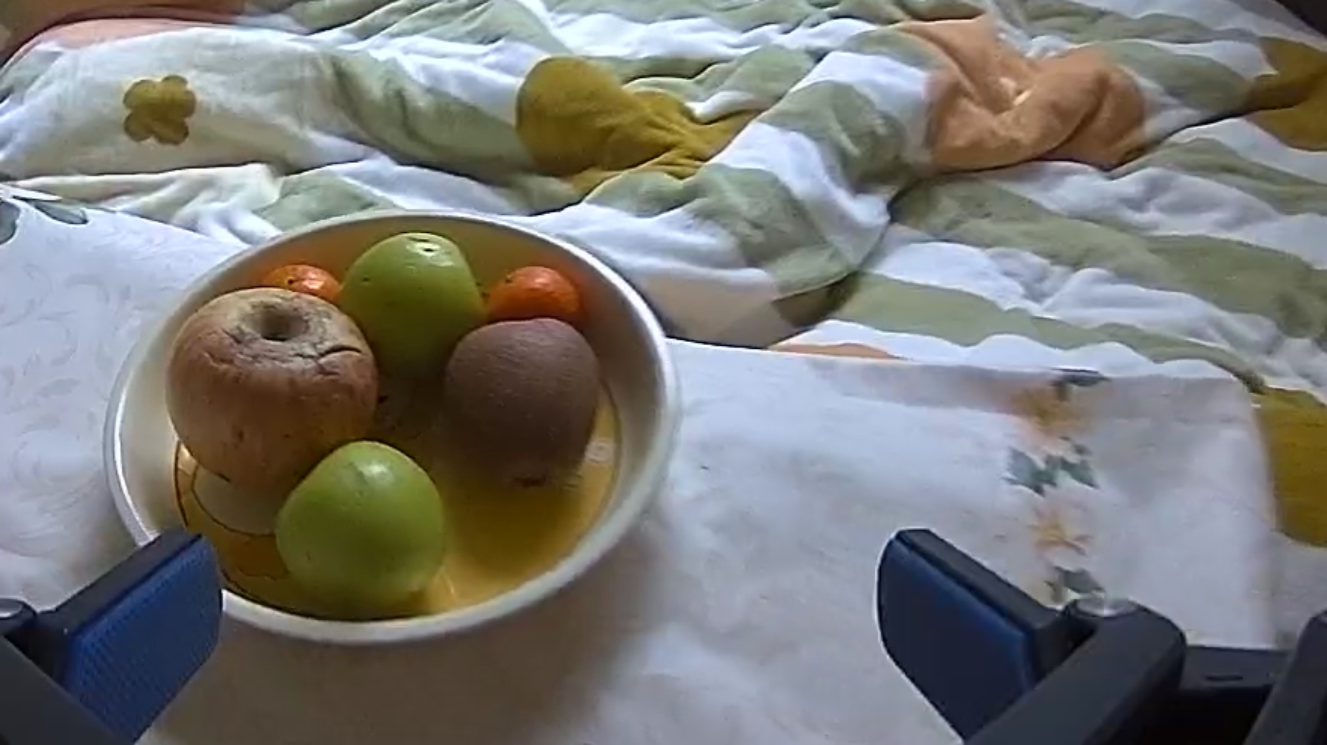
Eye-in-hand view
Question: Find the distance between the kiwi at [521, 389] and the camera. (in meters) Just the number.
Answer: 0.359

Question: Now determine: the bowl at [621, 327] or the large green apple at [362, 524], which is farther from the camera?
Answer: bowl

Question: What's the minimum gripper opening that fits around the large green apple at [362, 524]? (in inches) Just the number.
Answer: 2.0

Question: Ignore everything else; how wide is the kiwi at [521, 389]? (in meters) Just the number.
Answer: 0.051

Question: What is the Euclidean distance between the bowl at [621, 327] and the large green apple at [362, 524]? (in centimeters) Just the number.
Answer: 12.7

